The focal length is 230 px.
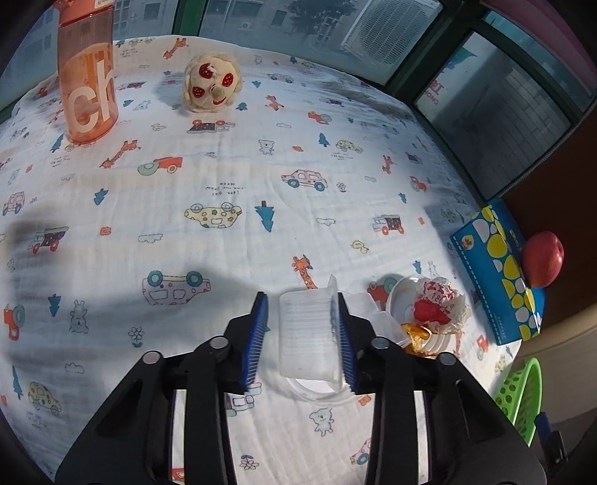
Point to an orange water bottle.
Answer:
(88, 86)

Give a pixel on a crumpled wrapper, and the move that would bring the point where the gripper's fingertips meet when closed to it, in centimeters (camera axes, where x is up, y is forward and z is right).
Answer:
(444, 306), offset (-2.2, 3.7, 12.6)

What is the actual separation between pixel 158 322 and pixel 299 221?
154 mm

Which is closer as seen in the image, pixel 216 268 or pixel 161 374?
pixel 161 374

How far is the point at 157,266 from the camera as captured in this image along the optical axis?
0.498 feet

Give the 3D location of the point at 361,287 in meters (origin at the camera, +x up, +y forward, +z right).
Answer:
(-0.044, 0.212, 0.058)

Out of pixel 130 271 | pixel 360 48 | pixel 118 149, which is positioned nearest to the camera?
pixel 130 271

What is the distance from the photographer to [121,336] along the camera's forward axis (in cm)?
11.7

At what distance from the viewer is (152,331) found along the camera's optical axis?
0.423ft

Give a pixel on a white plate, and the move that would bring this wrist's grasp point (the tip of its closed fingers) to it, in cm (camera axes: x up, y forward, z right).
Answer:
(401, 299), offset (-2.3, 7.7, 10.1)

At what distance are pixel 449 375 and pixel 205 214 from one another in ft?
0.651

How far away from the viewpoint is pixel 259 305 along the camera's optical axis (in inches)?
4.18

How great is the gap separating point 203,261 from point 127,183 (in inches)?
4.47

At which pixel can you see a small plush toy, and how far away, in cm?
[213, 82], 20.3 cm

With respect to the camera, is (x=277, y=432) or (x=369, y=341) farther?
(x=277, y=432)

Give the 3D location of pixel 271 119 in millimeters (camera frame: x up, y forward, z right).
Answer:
(170, 287, -40)

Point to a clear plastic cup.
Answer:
(308,336)

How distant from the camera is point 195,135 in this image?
0.225 m

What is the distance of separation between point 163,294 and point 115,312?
0.044 meters

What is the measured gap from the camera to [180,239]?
16.9 centimetres

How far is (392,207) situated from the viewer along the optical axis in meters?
0.288

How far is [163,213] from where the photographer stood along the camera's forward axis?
0.172 meters
